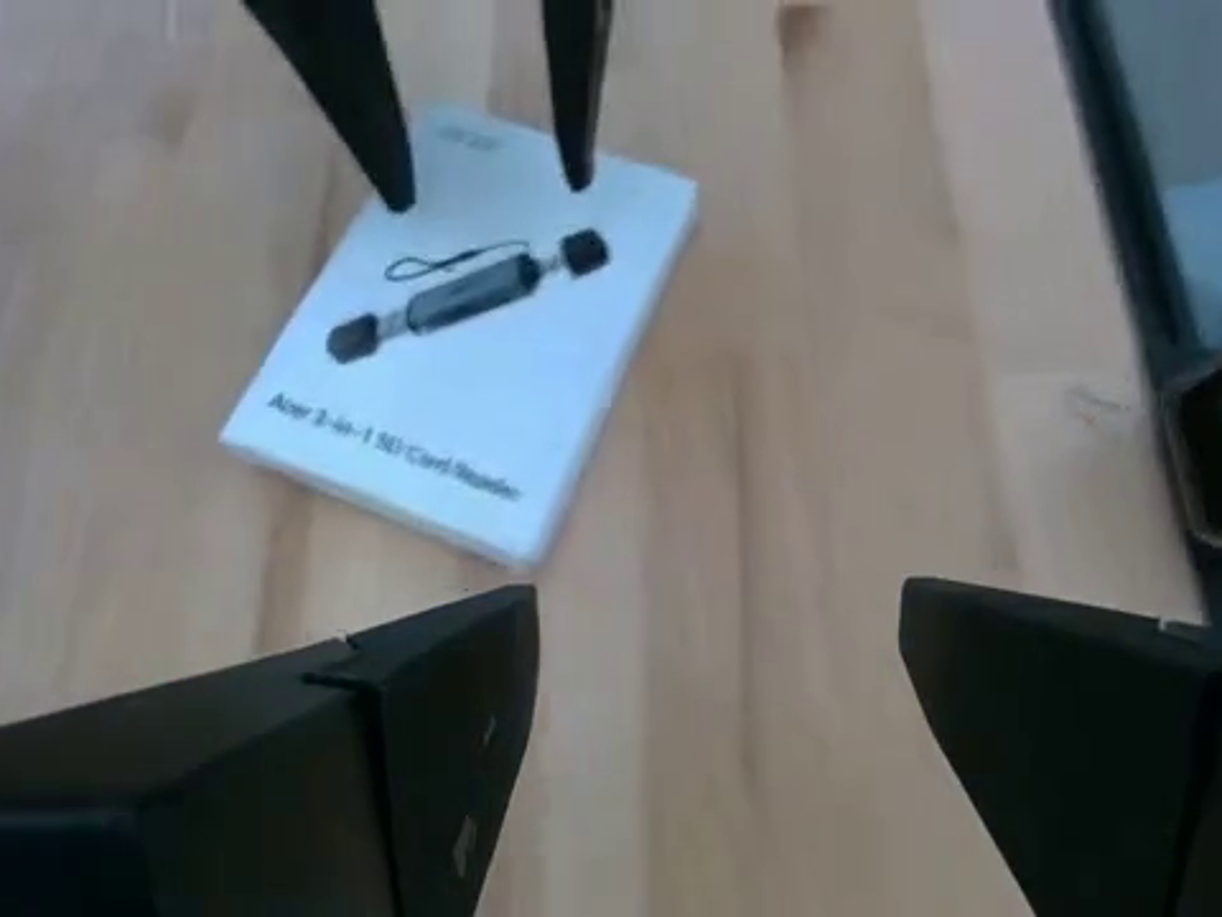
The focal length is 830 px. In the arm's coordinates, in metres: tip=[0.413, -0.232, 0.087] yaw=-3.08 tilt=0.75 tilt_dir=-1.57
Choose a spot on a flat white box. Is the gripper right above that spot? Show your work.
Flat white box: pixel (464, 345)
Spot straight below the gripper: (663, 697)
Offset right in the image: about -0.050 m
Offset up in the image: about 0.085 m
Image right, in the arm's axes = (cos(yaw), sin(yaw)) = (cos(-3.08), sin(-3.08)) = (-0.998, -0.062)
Image up, in the arm's axes = (-sin(yaw), cos(yaw)) = (0.062, -0.998)
Move = offset right * image right + offset up * image up = -0.050 * (-0.998, -0.062) + 0.085 * (0.062, -0.998) = (0.055, -0.082) m
New position = tip + move = (0.413, -0.232) + (0.055, -0.082) = (0.468, -0.314) m
Distance to move = sqrt(0.055^2 + (-0.082)^2) = 0.099 m
Lined up (within 0.02 m)? 0.099 >= 0.02, so no
